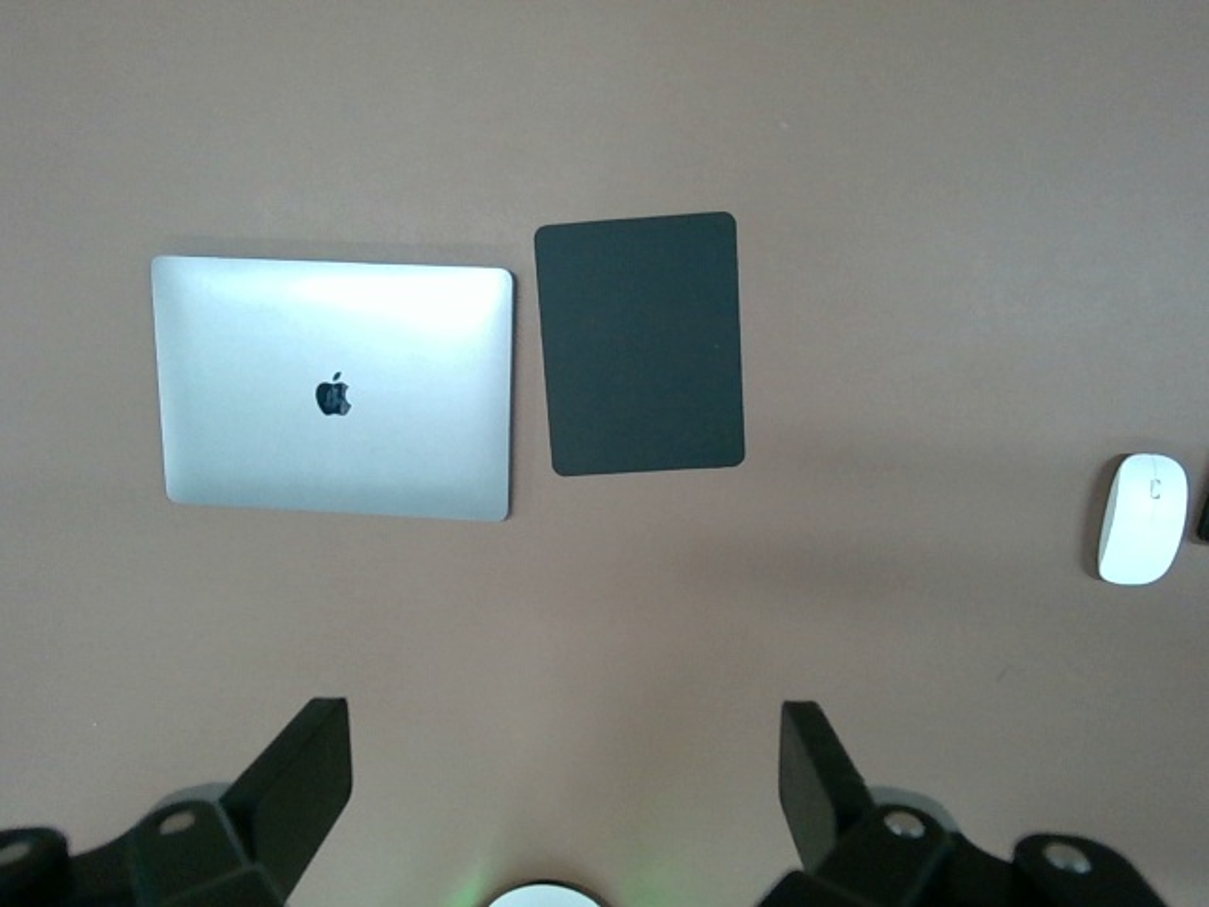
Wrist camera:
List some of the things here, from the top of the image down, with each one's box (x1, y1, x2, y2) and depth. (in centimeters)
1. black mouse pad: [535, 214, 744, 476], 61.0 cm
2. silver laptop: [153, 257, 514, 522], 62.0 cm
3. white computer mouse: [1099, 454, 1188, 586], 59.5 cm

